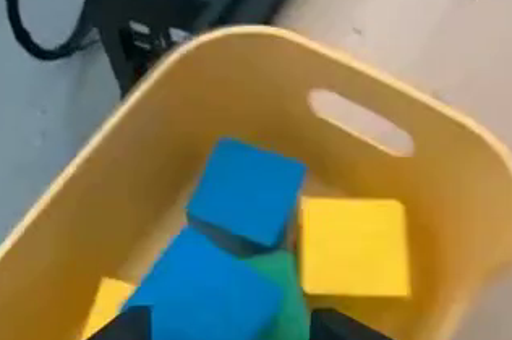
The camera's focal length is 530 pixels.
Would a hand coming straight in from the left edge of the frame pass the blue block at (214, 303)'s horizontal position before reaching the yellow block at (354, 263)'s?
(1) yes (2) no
1
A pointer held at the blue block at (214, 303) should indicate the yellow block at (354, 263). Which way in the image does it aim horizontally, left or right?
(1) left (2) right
2
